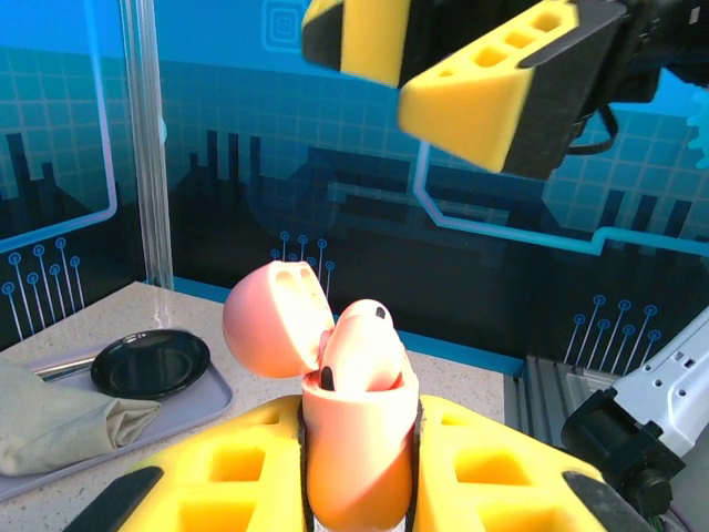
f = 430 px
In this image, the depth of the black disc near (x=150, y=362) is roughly 23.8 in.
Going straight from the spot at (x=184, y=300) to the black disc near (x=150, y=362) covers 8.1 in.
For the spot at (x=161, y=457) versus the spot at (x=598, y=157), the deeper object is the spot at (x=598, y=157).
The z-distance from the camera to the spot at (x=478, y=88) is 5.1 in.
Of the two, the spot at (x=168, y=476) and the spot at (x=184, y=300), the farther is the spot at (x=184, y=300).
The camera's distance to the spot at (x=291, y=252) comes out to 31.5 in.
